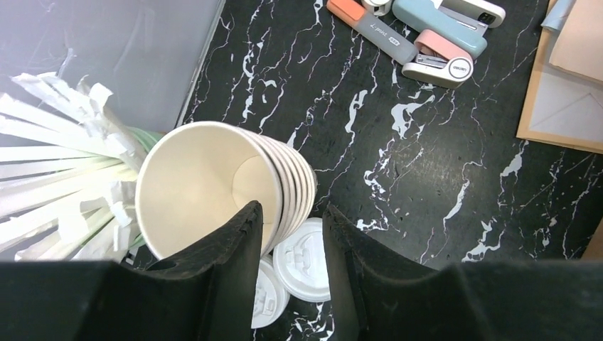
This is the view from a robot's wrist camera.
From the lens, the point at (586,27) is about 28.6 centimetres away.
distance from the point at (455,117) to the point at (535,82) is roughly 8.2 centimetres
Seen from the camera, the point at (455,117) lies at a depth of 33.3 centimetres.
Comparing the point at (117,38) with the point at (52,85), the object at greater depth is the point at (117,38).
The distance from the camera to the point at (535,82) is 31.2 centimetres.
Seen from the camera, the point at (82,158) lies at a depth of 25.1 centimetres.
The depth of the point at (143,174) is 17.3 centimetres.
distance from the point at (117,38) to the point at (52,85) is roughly 14.6 centimetres
